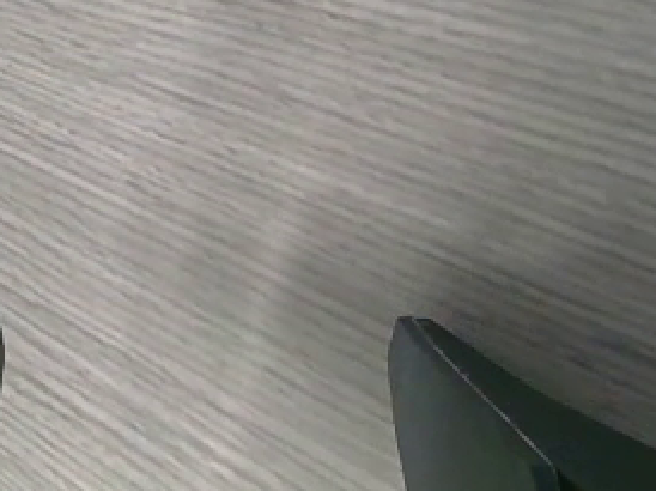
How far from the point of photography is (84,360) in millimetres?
202

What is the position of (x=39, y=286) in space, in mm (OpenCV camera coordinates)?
(-66, 9, 209)

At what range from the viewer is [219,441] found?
18.3 centimetres

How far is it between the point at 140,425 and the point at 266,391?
36mm

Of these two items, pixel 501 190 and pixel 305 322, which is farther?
pixel 305 322

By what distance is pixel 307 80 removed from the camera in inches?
6.38

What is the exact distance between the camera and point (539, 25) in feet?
0.46

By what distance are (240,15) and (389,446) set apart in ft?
0.26

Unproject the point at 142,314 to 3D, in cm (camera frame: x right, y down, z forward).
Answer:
(-3.8, 1.4, 19.1)

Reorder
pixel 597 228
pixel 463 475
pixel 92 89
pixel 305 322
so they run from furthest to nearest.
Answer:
1. pixel 92 89
2. pixel 305 322
3. pixel 597 228
4. pixel 463 475

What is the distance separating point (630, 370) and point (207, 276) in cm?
7.9

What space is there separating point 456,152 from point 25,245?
0.359ft

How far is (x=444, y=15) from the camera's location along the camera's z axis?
0.15 m

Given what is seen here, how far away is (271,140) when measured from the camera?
0.17 meters

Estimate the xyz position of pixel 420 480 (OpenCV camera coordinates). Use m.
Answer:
(0.013, 0.033, 0.136)

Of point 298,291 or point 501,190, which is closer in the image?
point 501,190

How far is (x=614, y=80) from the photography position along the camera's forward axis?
135 millimetres

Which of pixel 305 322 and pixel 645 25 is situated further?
pixel 305 322

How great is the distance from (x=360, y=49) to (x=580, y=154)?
4.0cm

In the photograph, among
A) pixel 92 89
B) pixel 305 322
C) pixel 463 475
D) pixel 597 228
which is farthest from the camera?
pixel 92 89

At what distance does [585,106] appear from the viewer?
0.14 metres

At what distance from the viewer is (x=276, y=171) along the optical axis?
0.17 meters

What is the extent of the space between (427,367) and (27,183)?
11.5 cm
